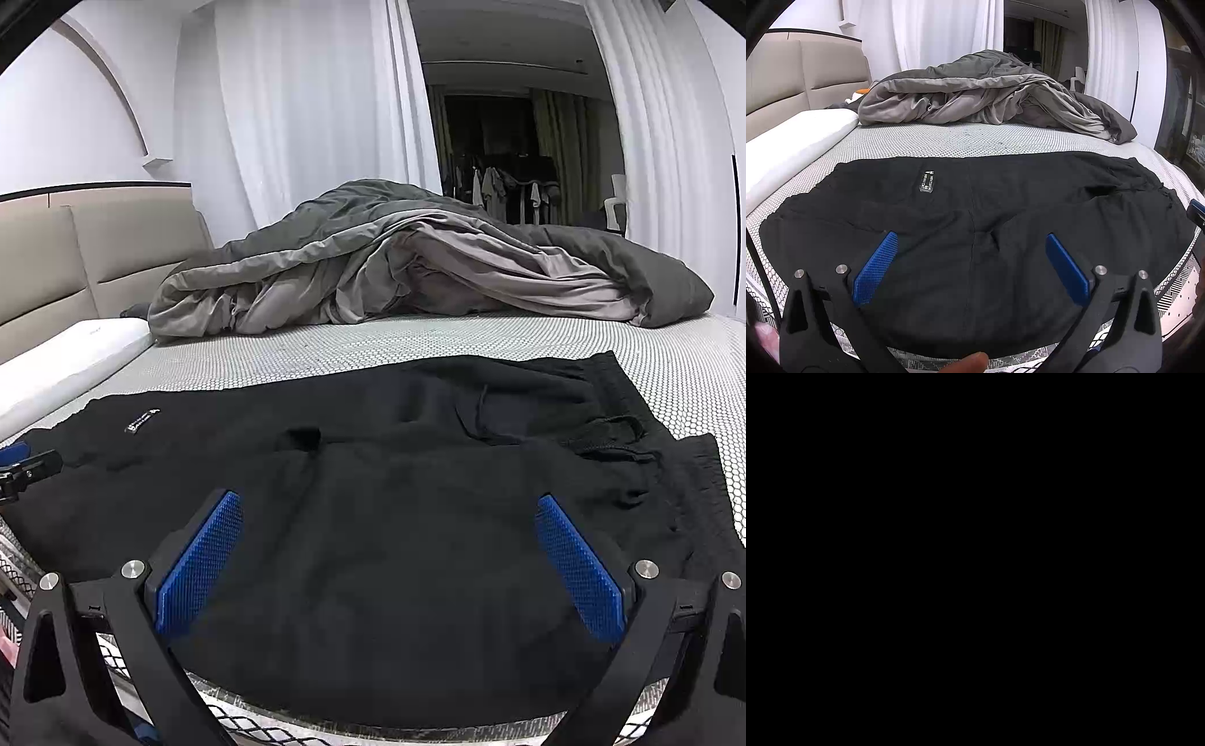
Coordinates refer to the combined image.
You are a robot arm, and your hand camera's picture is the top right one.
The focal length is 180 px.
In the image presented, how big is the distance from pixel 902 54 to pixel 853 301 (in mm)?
1970

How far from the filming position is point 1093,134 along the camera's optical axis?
85.1 cm

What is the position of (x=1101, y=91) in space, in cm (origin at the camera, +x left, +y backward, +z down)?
(-173.4, -163.1, -118.1)

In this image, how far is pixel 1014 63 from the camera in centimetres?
75.6

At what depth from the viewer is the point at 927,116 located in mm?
737

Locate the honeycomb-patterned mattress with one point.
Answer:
(947, 140)

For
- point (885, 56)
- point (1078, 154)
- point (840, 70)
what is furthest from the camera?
point (885, 56)

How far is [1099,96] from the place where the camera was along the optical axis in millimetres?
1681

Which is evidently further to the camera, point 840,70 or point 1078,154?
point 840,70

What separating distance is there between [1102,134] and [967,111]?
83.2 cm

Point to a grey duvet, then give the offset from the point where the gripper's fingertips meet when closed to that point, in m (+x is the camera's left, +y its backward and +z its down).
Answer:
[990, 95], offset (-0.087, -0.606, -0.425)

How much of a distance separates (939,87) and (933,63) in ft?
4.124

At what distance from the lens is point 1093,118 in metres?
0.828

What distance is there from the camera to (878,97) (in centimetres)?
63.8

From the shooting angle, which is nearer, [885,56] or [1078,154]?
[1078,154]

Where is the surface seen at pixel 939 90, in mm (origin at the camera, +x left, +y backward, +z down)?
(137, -675, -384)

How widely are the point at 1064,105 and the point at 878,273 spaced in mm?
972

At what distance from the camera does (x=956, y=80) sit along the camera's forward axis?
65.5cm

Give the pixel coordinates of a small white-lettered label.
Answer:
(927,181)

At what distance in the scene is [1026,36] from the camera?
8.468 ft
